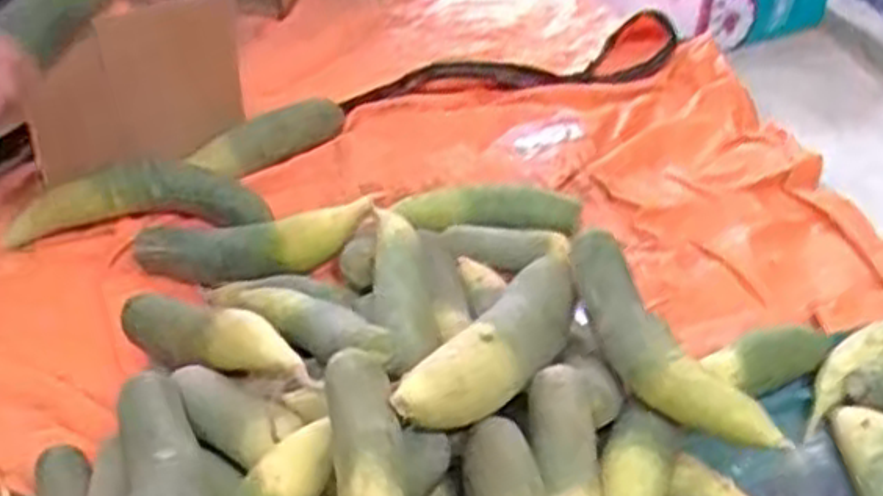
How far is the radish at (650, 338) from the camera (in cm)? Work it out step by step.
Endpoints: (578, 234), (768, 447)
Physical span ≈ 22.4 cm
Span in pixels = √((768 - 578)² + (447 - 234)²) = 285 px
Focal length ≈ 1020 px
Depth = focal length × physical span / span in pixels = 1020 × 22.4 / 285 = 80.2 cm
